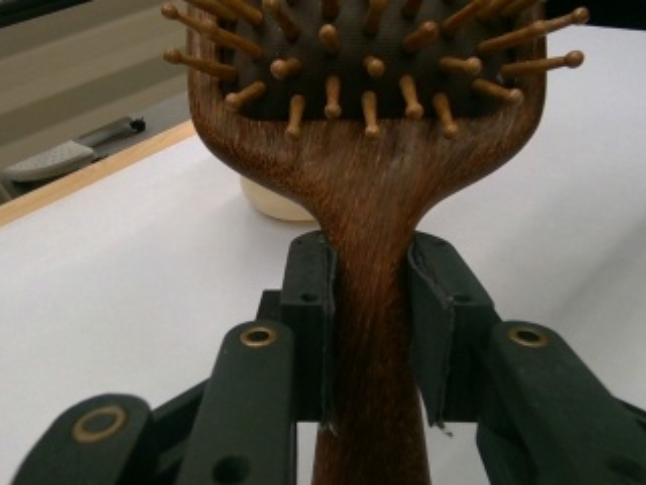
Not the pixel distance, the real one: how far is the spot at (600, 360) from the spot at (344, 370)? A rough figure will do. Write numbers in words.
sixteen centimetres
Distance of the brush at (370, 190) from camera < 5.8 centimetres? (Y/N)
N
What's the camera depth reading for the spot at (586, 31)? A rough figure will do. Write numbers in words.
forty-six centimetres
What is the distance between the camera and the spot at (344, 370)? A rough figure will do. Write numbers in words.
eight centimetres
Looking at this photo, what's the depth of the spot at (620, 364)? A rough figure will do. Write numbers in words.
eighteen centimetres
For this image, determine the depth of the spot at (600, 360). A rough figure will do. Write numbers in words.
nineteen centimetres
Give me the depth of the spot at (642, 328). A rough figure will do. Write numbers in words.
nineteen centimetres
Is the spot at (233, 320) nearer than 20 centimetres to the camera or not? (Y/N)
N
